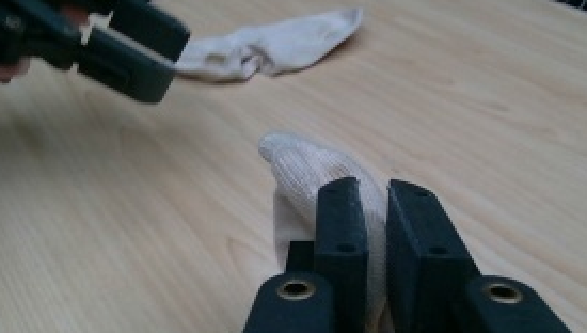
Input: In this image, which is closer: the point at <184, 325> or the point at <276, 33>?
Output: the point at <184, 325>
Input: Out of the point at <528, 48> and the point at <148, 304>, which is closer in?
Output: the point at <148, 304>
Input: Is it the case that the point at <575, 118> lies farther from the camera than the point at <73, 270>? Reply YES or NO.
Output: YES
Input: What's the camera's distance to the point at <340, 50>? No need to be exact.
Output: about 40 cm
